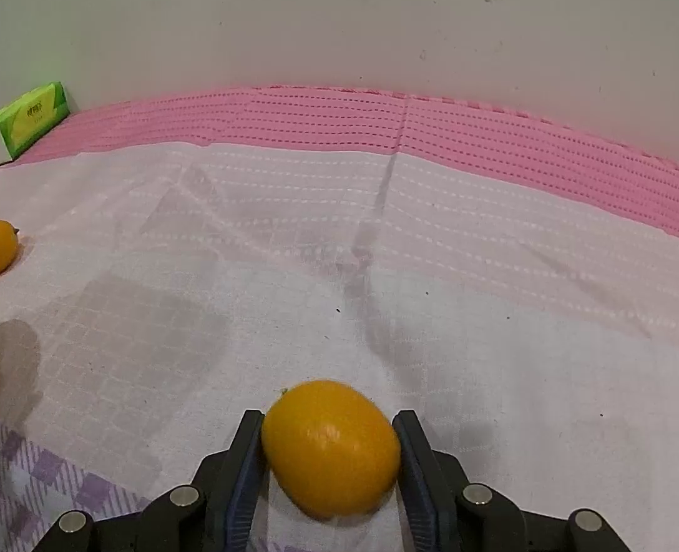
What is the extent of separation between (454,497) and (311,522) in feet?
0.161

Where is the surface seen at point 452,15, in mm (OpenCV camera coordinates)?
(110, -259, 303)

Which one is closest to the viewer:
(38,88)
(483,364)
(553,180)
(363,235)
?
(483,364)

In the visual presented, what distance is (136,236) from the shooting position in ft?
0.652

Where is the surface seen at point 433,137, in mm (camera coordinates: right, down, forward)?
(76, -114, 294)

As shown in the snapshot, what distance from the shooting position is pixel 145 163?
26.9 cm

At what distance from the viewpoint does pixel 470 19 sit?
0.302m

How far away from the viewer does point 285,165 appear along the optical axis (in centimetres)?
25.5

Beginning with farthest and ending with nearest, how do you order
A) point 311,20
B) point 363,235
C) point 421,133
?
point 311,20 > point 421,133 > point 363,235

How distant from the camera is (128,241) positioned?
196 millimetres

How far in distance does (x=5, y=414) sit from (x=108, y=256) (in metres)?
0.103

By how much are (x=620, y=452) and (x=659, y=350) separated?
73 mm

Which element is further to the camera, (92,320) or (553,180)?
(553,180)

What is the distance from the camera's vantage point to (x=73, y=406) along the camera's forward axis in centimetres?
12.1

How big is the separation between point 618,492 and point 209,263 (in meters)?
0.205

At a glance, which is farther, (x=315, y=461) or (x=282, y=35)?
(x=282, y=35)

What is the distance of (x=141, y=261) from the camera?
183 millimetres

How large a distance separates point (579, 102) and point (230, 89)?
373mm

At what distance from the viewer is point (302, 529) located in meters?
0.095

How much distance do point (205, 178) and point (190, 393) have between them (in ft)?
0.532

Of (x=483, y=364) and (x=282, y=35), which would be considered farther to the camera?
(x=282, y=35)

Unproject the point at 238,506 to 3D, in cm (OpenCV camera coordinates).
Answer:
(-2.2, 4.9, 7.0)

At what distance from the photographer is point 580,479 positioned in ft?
0.341
